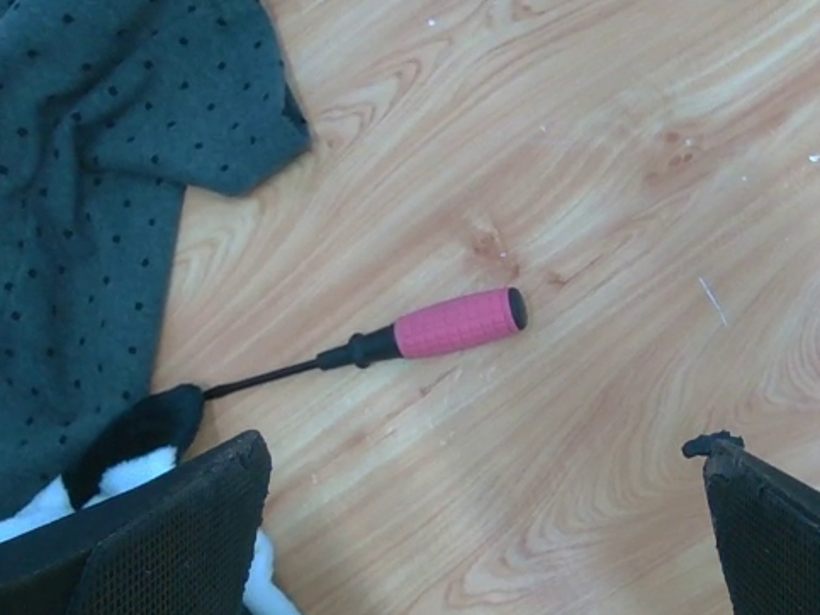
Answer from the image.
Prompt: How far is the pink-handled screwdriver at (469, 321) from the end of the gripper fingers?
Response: 15.8 cm

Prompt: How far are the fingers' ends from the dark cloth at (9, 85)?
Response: 30.0 cm

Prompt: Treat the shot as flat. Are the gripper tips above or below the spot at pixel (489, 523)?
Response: above

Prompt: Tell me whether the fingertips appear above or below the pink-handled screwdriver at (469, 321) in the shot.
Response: below

